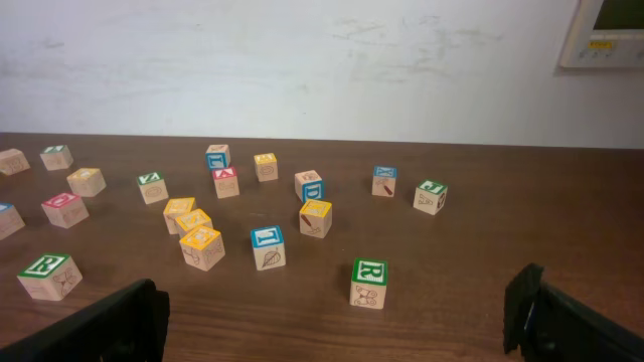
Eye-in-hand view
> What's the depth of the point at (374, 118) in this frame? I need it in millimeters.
618 mm from the camera.
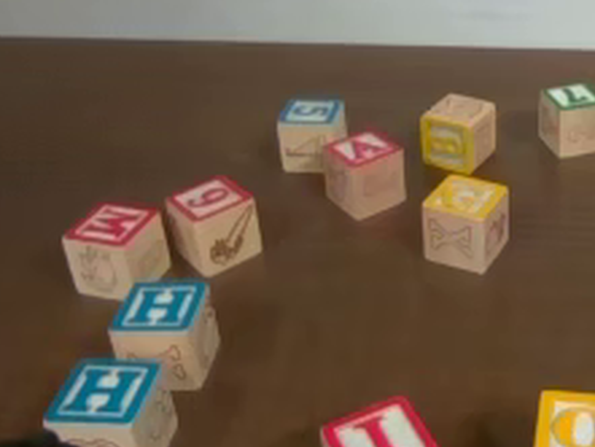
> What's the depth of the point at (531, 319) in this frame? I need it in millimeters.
368 mm from the camera.
